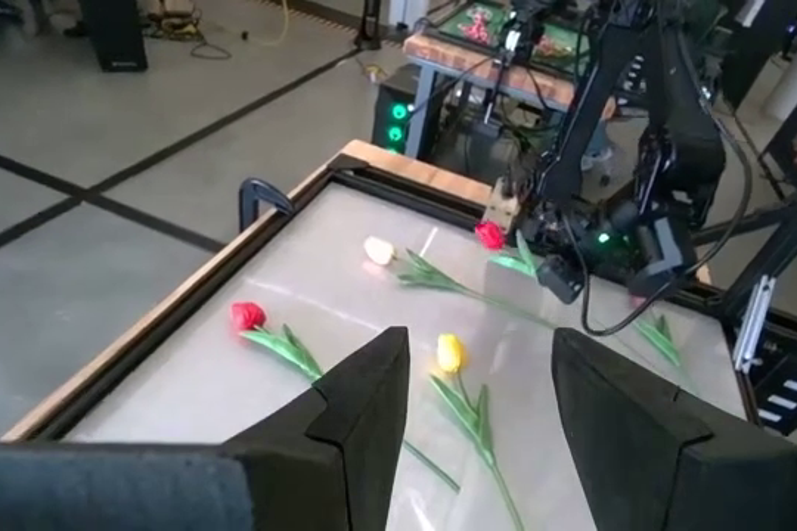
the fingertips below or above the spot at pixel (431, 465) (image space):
above
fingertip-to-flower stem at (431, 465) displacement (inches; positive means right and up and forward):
(-1, -12, +12)
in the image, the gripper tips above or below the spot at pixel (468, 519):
above
